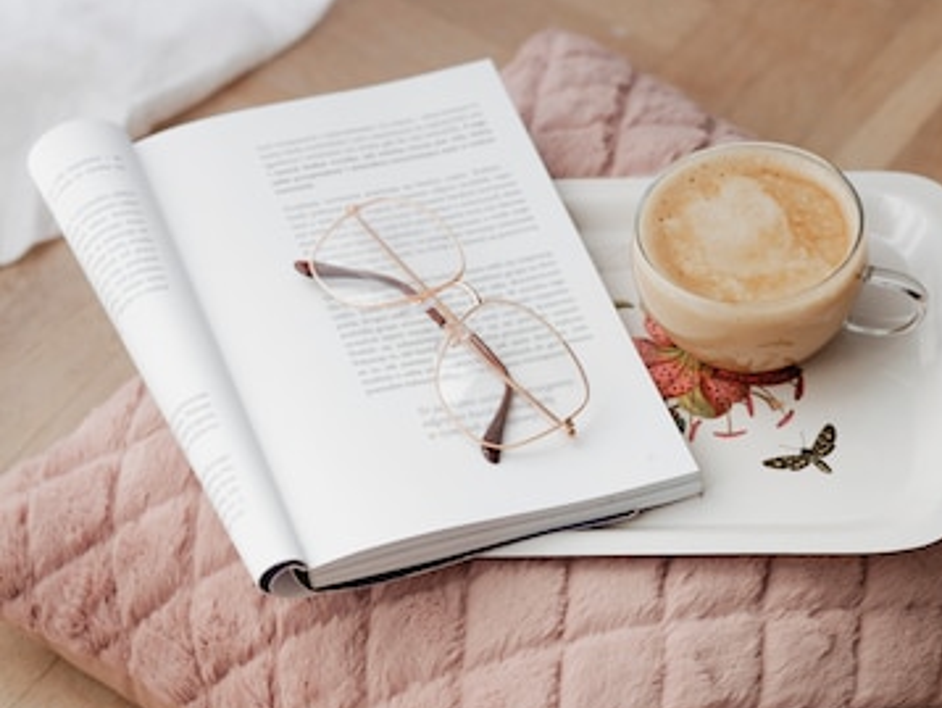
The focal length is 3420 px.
To pick up the open magazine seen at <361, 343>, how wide is it across in m? Leave out the unit.
=> 0.21
I'm about to grab the glass coffee cup seen at <761, 259>. How wide is it in m? Leave out the unit.
=> 0.12
In the real world, how long is the eyeglasses seen at <477, 330> in m? Leave out the unit.
=> 0.13
I want to know how far the open magazine seen at <361, 343> is from the camera. [m] Leave out the unit.
=> 1.39
Is the glasses lens seen at <388, 256> more than 0.15 m in width?
=> no
how big is the milk foam seen at <745, 230> lengthwise
[m] Leave out the unit.
=> 0.09
